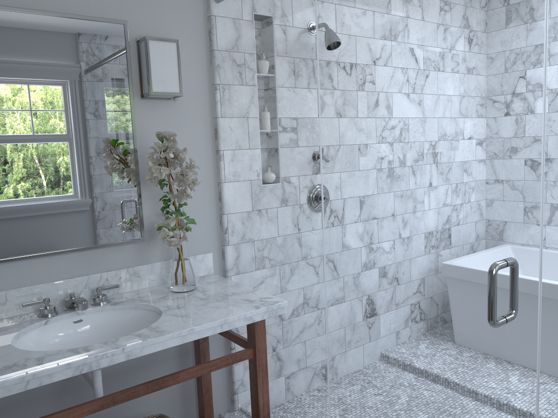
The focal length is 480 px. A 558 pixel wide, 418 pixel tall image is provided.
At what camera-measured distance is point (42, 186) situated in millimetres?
1949

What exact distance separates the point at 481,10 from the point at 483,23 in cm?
16

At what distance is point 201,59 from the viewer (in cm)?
236

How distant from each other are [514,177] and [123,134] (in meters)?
4.26

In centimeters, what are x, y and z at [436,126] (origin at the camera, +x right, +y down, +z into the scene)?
(169, -89, 518)

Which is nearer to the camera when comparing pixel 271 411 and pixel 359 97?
pixel 271 411

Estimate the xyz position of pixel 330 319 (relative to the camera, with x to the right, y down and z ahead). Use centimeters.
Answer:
(46, 98, 428)

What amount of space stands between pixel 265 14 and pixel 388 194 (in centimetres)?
265

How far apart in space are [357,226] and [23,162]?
127 inches

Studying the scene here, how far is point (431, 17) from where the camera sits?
18.2 feet

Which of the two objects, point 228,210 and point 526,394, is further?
point 526,394

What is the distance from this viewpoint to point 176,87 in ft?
7.20

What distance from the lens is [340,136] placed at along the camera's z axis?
16.5ft

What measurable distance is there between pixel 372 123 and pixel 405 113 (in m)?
0.39

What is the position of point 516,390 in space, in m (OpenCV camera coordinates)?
(1.70, 1.31, 3.47)

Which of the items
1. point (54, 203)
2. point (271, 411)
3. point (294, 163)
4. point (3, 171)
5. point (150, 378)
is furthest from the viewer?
point (294, 163)

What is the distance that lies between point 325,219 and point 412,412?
1873 millimetres

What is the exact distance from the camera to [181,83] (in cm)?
220

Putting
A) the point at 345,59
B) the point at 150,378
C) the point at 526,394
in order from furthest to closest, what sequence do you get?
the point at 345,59 > the point at 526,394 > the point at 150,378

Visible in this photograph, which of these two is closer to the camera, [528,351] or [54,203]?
[54,203]

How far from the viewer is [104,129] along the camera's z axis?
2.08 meters

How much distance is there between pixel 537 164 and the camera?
4.93m

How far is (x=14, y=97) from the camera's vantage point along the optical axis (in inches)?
73.6
